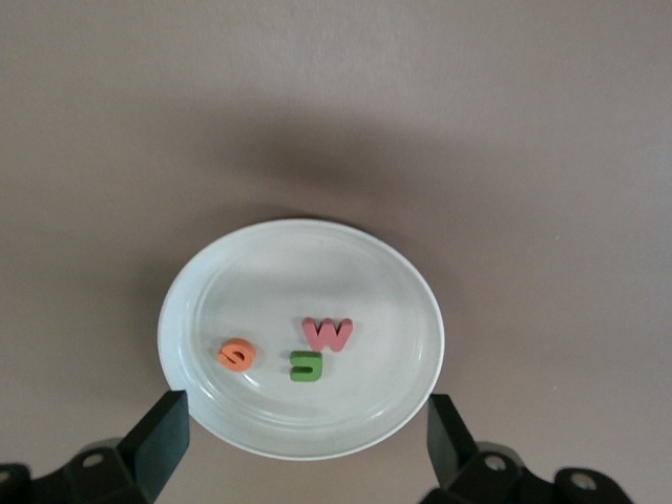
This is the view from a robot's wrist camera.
For a student exercise: find the displacement, in the gripper frame, from the fingertips to the plate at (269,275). (in metres)
Answer:
left: 0.036 m, up: 0.030 m and forward: 0.124 m
